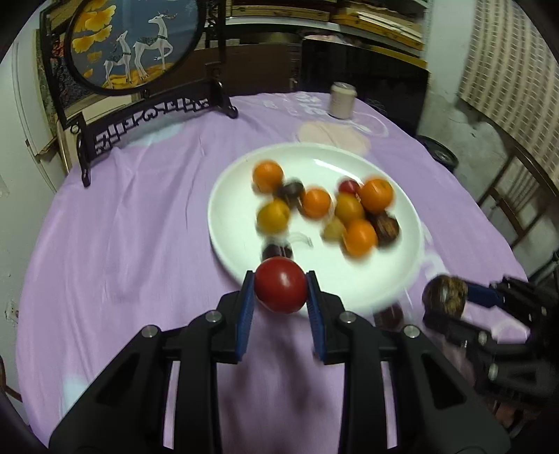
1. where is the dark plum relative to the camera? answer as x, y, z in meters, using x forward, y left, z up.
0.172, -0.104, -0.088
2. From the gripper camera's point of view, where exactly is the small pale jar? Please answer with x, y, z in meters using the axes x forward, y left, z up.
0.449, -0.155, 0.297
